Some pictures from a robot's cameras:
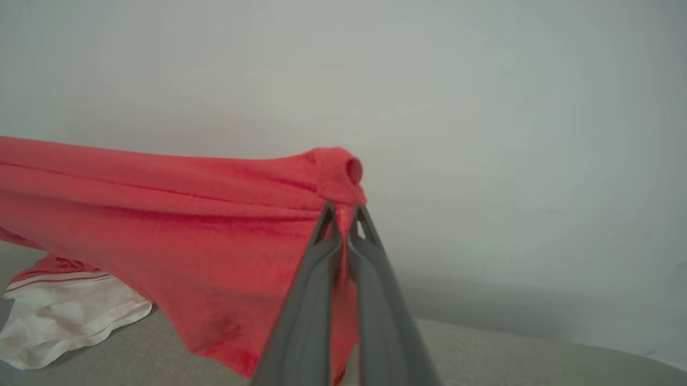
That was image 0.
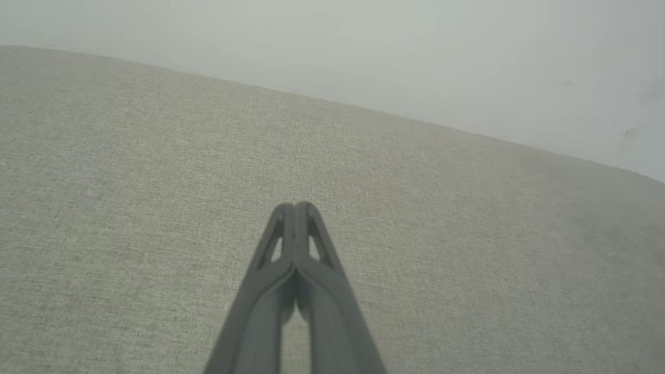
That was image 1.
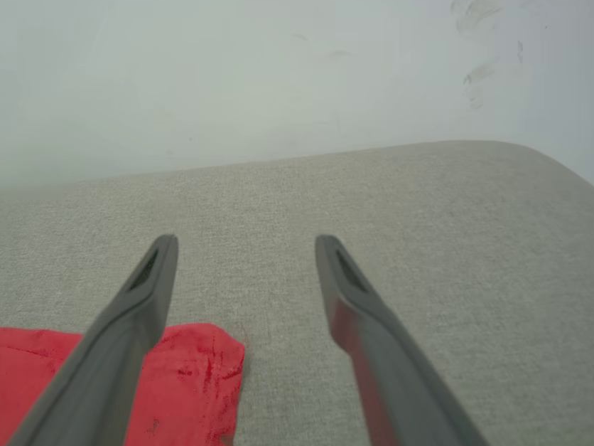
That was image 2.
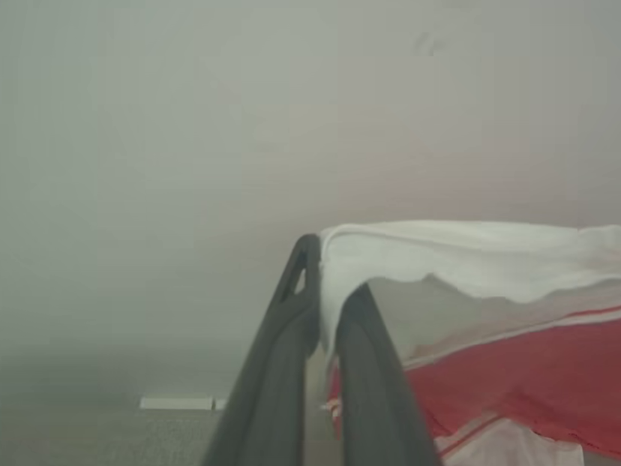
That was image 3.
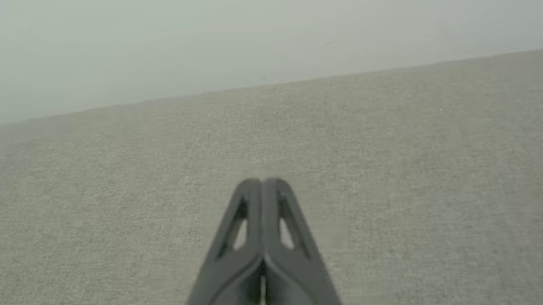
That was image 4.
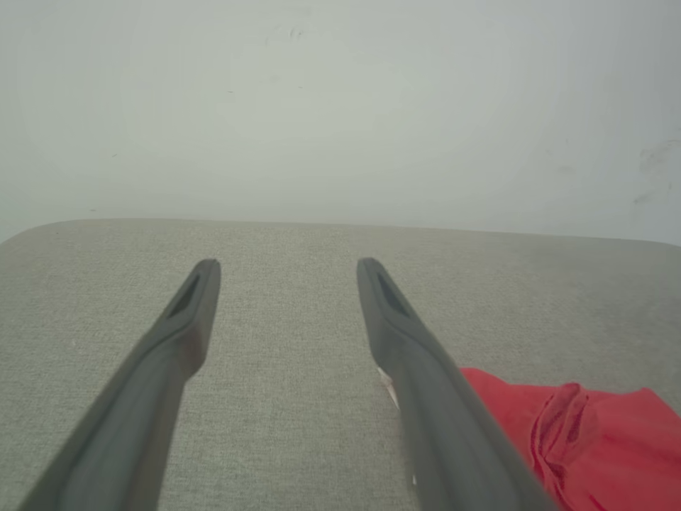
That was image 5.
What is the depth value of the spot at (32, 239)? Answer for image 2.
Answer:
About 29.2 centimeters
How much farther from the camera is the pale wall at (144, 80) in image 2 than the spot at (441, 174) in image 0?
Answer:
19.8 centimeters
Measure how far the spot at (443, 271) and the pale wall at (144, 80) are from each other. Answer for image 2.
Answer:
About 45.0 centimeters
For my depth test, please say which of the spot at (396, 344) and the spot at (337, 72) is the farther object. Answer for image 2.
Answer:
The spot at (337, 72)
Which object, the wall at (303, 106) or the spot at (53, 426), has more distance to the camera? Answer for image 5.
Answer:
The wall at (303, 106)
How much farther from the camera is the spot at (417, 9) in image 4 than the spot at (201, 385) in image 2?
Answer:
42.6 centimeters
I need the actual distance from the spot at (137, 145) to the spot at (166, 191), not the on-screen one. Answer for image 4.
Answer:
About 9.7 centimeters
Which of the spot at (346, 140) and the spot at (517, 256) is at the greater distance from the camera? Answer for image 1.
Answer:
The spot at (346, 140)
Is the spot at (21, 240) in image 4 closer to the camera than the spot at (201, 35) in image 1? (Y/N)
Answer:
Y
